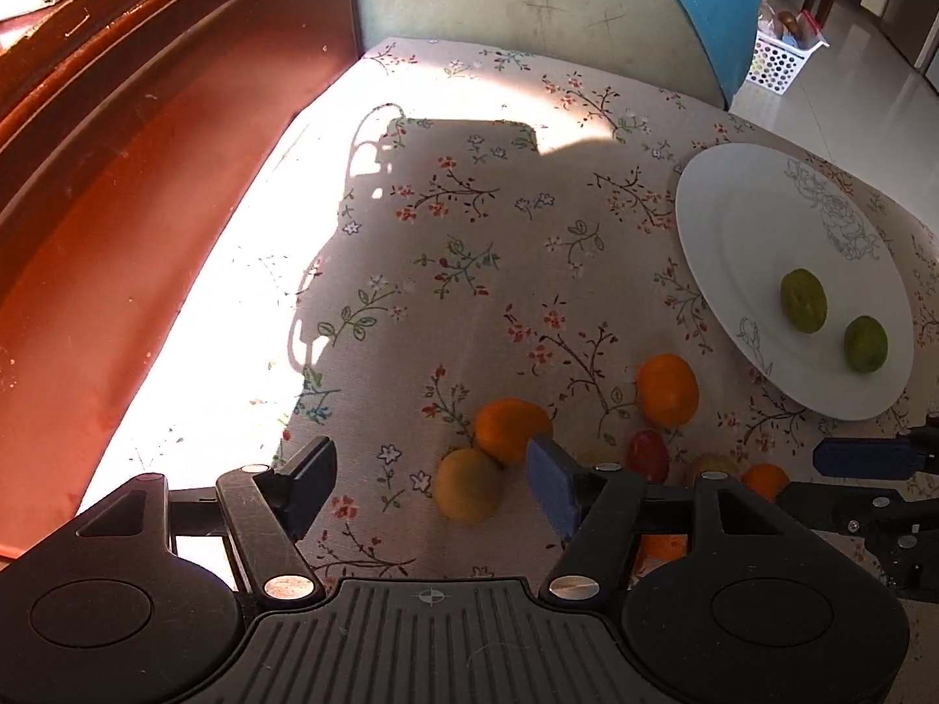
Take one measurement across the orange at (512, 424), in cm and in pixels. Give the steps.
Physical size ≈ 2.8 cm
Opposite edges: (484, 452), (535, 403)
Apparent size = sqrt((535 - 484)^2 + (452 - 403)^2) = 71 px
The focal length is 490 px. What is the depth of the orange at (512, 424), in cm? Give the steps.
Distance = focal length * physical size / apparent size = 490 * 2.8 / 71 = 19.3 cm
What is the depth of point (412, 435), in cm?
20.9
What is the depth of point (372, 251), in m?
0.258
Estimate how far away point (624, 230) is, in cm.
26.2
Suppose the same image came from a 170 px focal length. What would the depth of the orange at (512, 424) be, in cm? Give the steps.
Distance = focal length * physical size / apparent size = 170 * 2.8 / 71 = 6.7 cm
